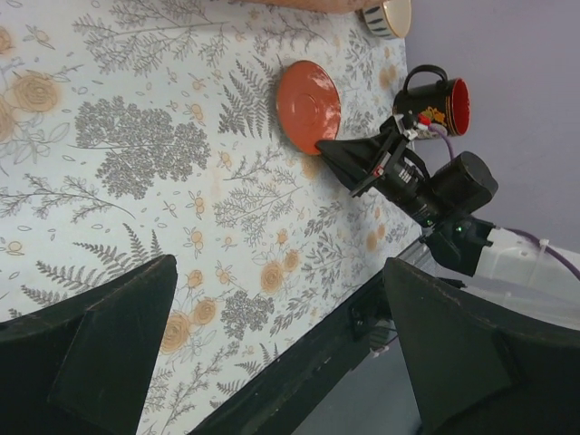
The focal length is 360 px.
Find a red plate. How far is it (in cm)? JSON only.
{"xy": [306, 99], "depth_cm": 47.6}
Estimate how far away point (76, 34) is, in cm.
28.1
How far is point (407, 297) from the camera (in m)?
0.123
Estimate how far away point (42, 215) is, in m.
0.269
